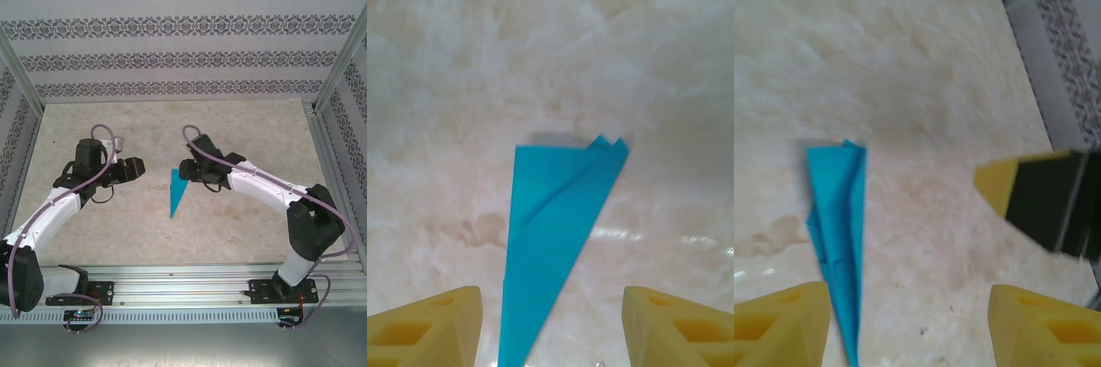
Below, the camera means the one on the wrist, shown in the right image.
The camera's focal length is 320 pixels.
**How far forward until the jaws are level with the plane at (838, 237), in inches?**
6.3

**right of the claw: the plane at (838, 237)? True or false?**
False.

